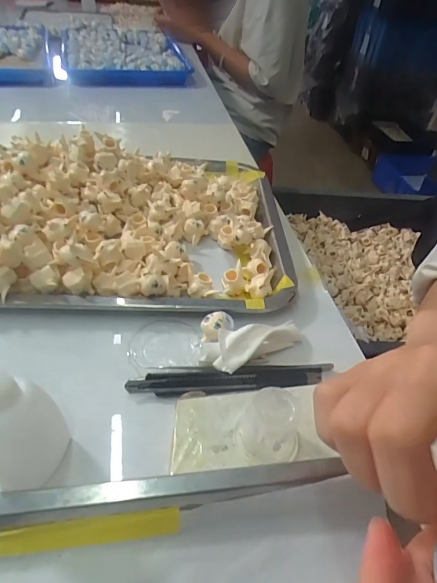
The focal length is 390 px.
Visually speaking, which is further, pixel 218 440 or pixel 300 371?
pixel 300 371

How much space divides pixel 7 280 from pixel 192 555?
22.5 cm

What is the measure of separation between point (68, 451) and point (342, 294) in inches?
19.29

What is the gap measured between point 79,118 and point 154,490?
2.646 feet

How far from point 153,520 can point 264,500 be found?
59mm

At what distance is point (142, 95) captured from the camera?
0.78 meters

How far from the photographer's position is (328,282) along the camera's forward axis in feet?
2.10

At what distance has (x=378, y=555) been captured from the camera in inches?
5.28

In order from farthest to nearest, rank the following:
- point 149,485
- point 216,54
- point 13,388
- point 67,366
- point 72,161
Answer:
1. point 216,54
2. point 72,161
3. point 67,366
4. point 149,485
5. point 13,388

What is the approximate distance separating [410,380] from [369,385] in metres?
0.02

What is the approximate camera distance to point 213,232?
383 millimetres

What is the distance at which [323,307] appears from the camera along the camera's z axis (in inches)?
13.49

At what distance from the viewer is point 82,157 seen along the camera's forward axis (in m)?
0.39

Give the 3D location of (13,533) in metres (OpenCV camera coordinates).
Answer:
(-0.100, 0.118, 0.188)

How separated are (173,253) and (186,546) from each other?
0.22m

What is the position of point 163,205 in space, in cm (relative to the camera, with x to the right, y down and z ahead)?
(-5.3, -8.3, 37.1)

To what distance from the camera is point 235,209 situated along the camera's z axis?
0.41 metres

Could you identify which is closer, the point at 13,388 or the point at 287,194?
the point at 13,388

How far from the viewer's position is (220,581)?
0.19 meters

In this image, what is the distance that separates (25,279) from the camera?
0.30m

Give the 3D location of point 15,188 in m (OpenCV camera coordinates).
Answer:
(-0.179, -0.091, 0.340)

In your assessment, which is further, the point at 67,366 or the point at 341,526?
the point at 67,366

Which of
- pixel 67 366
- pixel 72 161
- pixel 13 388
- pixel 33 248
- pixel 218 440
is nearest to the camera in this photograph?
pixel 13 388
